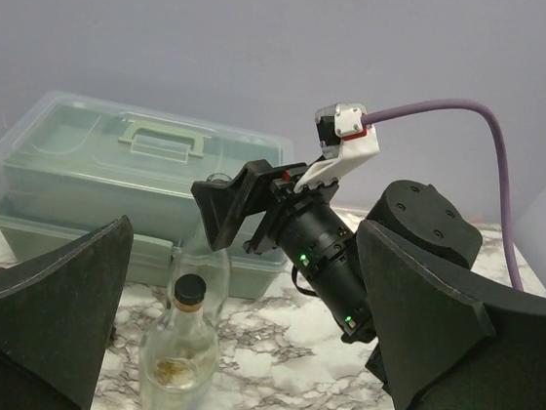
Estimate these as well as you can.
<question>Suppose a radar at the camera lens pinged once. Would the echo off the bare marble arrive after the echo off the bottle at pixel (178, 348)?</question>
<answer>Yes.</answer>
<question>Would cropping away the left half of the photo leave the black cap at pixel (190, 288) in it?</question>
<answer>No.</answer>
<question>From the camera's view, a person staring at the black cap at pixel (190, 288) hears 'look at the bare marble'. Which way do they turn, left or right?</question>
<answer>Right.</answer>
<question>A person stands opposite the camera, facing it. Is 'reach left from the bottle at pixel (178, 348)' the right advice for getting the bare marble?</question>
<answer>Yes.</answer>
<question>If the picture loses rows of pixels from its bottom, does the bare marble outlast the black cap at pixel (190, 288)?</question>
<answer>No.</answer>
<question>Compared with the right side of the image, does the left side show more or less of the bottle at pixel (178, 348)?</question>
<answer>More.</answer>
